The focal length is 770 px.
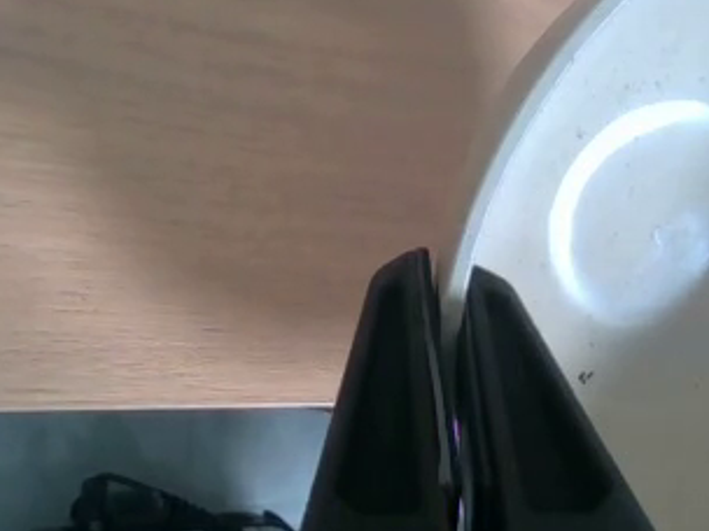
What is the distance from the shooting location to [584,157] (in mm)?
148

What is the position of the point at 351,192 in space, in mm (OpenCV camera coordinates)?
(-1, -18, 192)

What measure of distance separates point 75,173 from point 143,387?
1.82 inches

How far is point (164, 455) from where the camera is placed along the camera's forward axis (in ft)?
2.908

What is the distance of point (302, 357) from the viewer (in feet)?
0.590

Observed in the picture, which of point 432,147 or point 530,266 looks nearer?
point 530,266

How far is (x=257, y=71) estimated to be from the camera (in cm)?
18.1

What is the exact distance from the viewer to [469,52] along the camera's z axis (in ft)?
0.721

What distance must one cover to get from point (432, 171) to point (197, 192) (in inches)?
2.73

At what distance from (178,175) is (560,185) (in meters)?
0.081

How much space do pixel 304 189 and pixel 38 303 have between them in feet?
0.217

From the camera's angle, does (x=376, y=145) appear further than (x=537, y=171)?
Yes

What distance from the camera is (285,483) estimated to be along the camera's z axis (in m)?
0.963

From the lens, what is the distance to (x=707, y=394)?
164 millimetres

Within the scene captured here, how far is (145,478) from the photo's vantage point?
87.5 centimetres

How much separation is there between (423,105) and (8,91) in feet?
0.342

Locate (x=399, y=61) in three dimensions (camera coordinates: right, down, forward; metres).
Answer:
(0.012, -0.054, 0.205)

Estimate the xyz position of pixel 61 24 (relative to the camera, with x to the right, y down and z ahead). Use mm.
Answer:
(-59, -48, 157)

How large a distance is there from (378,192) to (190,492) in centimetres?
78.6

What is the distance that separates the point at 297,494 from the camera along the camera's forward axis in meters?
0.972
